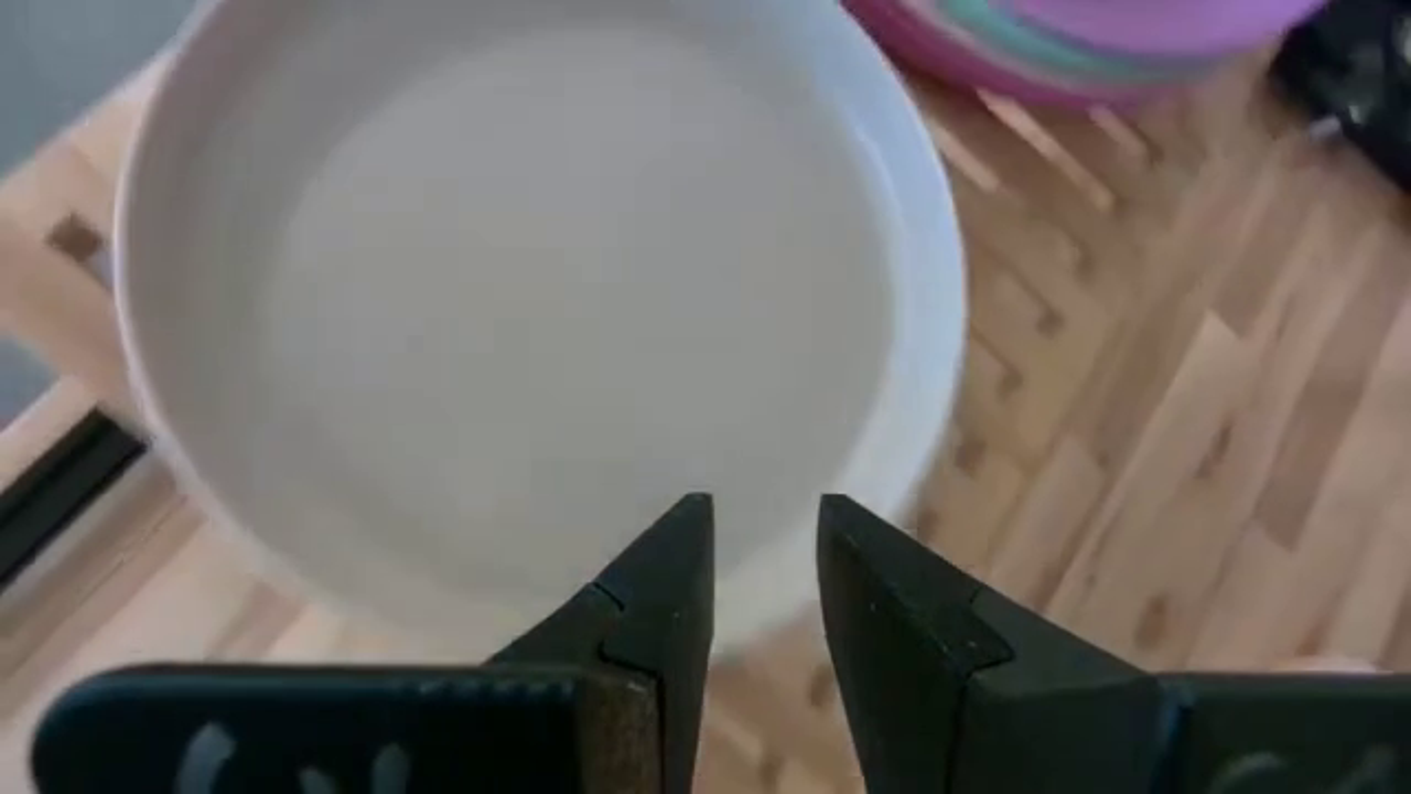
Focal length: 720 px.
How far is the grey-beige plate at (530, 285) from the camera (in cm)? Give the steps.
Actual size ≈ 18.0 cm
Opposite edges: (122, 328), (964, 328)
Apparent size = 964 - 122 = 842 px
Distance = focal length · actual size / apparent size = 720 · 18.0 / 842 = 15.4 cm
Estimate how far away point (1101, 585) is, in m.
0.417
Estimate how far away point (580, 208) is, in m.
0.176
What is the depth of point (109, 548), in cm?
29.5
